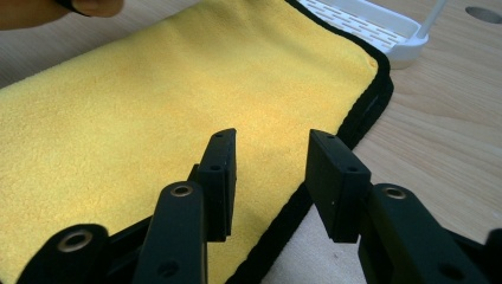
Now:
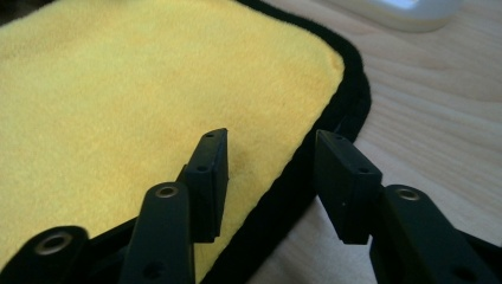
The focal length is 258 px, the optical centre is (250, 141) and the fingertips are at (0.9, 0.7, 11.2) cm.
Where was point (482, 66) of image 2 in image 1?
[435, 94]
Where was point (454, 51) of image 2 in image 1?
[416, 83]
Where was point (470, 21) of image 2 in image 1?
[426, 64]
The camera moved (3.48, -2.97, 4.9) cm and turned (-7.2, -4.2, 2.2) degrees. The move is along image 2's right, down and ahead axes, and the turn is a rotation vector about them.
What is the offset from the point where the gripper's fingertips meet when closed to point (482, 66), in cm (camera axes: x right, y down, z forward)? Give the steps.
Same point in image 1: (435, 94)
Lens distortion: small
Corrected for the turn = (435, 94) rotated by (7.2, 4.2, -2.2) degrees = (470, 47)
Parallax in y = 47 − 66 = -19 px
Pixels from centre = 47 − 141 = -94 px
Depth = (focal length × move down − pixels from centre × move ahead) ÷ parallax = (258 × (-2.97) − (-94) × 4.9) ÷ (-19) = (-766.26 − (-460.6)) ÷ (-19) = -305.66 ÷ (-19) = 16.1 cm
Right of the camera = (x − centre x) × depth ÷ focal length = (482 − 250) × 16.1 ÷ 258 = 14.5 cm
Down from the camera = (y − centre y) × depth ÷ focal length = (66 − 141) × 16.1 ÷ 258 = -4.7 cm
From the fingertips = (right, down, depth) − fingertips = (14.5, -4.7, 16.1) − (0.9, 0.7, 11.2) = (13.6, -5.4, 4.9) cm
Would the fingertips close on that exact spot? no
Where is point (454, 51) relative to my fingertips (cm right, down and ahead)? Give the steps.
Same point in image 1: (416, 83)
Lens distortion: small
Corrected for the turn = (416, 83) rotated by (7.2, 4.2, -2.2) degrees = (448, 36)
Parallax in y = 36 − 51 = -15 px
Pixels from centre = 36 − 141 = -105 px
Depth = (focal length × move down − pixels from centre × move ahead) ÷ parallax = (258 × (-2.97) − (-105) × 4.9) ÷ (-15) = (-766.26 − (-514.5)) ÷ (-15) = -251.76 ÷ (-15) = 16.8 cm
Right of the camera = (x − centre x) × depth ÷ focal length = (454 − 250) × 16.8 ÷ 258 = 13.3 cm
Down from the camera = (y − centre y) × depth ÷ focal length = (51 − 141) × 16.8 ÷ 258 = -5.9 cm
From the fingertips = (right, down, depth) − fingertips = (13.3, -5.9, 16.8) − (0.9, 0.7, 11.2) = (12.4, -6.6, 5.6) cm
Would the fingertips close on that exact spot? no
